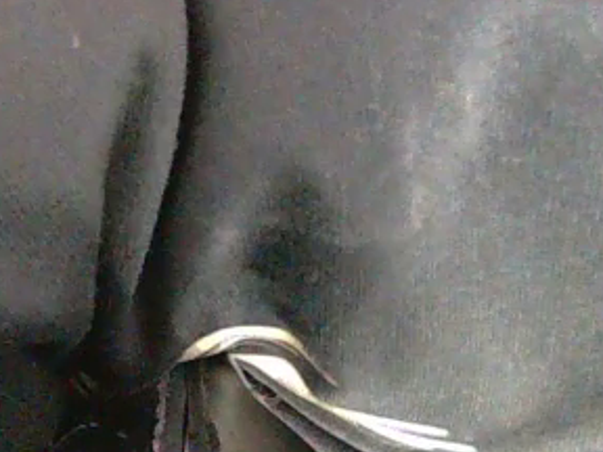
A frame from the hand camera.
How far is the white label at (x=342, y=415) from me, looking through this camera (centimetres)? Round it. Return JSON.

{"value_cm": 11}

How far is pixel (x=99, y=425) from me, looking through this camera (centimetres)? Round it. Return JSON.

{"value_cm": 9}

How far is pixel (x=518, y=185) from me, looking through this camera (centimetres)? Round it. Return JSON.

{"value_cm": 11}

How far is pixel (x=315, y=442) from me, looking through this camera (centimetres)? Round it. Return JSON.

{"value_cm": 9}

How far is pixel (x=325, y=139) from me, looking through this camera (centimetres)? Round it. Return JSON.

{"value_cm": 11}

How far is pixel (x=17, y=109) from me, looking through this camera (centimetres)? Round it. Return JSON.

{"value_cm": 9}

